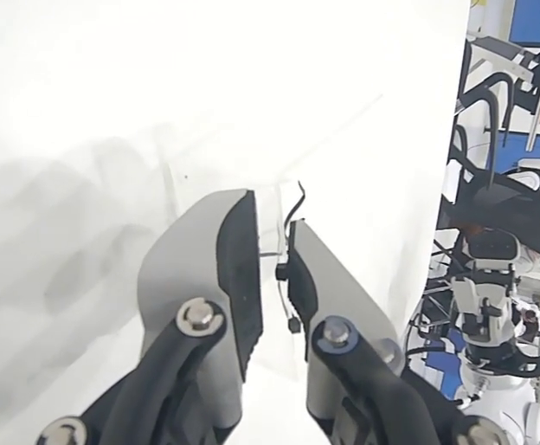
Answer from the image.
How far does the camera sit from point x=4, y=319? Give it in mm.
99 millimeters.
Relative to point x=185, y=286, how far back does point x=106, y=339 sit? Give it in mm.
32 millimeters.
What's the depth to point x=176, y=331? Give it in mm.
87 millimeters.
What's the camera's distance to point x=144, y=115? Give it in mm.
123 millimeters.
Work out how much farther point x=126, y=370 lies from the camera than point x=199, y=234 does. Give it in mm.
33 millimeters.
